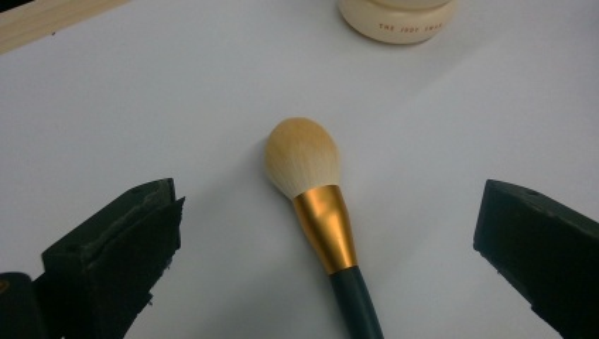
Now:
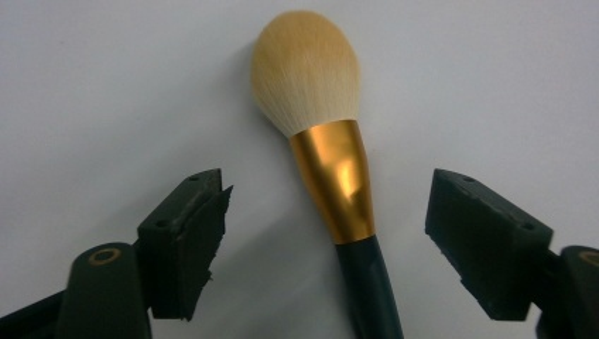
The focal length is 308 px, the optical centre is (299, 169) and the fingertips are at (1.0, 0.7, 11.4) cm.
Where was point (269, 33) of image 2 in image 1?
[276, 132]
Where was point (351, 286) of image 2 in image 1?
[342, 306]
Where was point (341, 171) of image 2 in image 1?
[330, 219]
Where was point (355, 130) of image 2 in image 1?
[338, 192]
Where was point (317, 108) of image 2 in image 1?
[310, 177]
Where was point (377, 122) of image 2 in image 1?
[356, 191]
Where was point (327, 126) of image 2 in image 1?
[318, 189]
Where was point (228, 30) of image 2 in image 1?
[247, 131]
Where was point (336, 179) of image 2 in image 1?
[326, 225]
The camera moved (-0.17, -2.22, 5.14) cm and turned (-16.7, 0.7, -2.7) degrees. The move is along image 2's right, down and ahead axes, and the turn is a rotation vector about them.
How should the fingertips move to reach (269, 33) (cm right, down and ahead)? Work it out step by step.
Same point in image 1: (276, 132)
Lens distortion: small
Corrected for the turn = (276, 132) rotated by (16.7, -0.7, 2.7) degrees = (274, 33)
Shift in x = 274 − 269 = 5 px, too small to triangulate
Depth by eye ≈ 12.2 cm
Right of the camera = (x − centre x) × depth ÷ focal length = (269 − 299) × 12.2 ÷ 308 = -1.2 cm
Down from the camera = (y − centre y) × depth ÷ focal length = (33 − 169) × 12.2 ÷ 308 = -5.4 cm
From the fingertips = (right, down, depth) − fingertips = (-1.2, -5.4, 12.2) − (1.0, 0.7, 11.4) = (-2.2, -6.1, 0.8) cm
If I closed now, would that point be between the fingertips? no
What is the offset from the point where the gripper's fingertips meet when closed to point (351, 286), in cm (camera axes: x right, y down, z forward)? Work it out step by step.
Same point in image 1: (342, 306)
Lens distortion: small
Corrected for the turn = (342, 306) rotated by (16.7, -0.7, 2.7) degrees = (331, 210)
Shift in y = 210 − 286 = -76 px
Pixels from centre = 210 − 169 = 41 px
Depth = (focal length × move down − pixels from centre × move ahead) ÷ shift = (308 × (-2.22) − 41 × 5.14) ÷ (-76) = (-683.76 − 210.74) ÷ (-76) = -894.5 ÷ (-76) = 11.8 cm
Right of the camera = (x − centre x) × depth ÷ focal length = (351 − 299) × 11.8 ÷ 308 = 2.0 cm
Down from the camera = (y − centre y) × depth ÷ focal length = (286 − 169) × 11.8 ÷ 308 = 4.5 cm
From the fingertips = (right, down, depth) − fingertips = (2.0, 4.5, 11.8) − (1.0, 0.7, 11.4) = (1.0, 3.8, 0.4) cm
If I closed now, would that point be between the fingertips? no
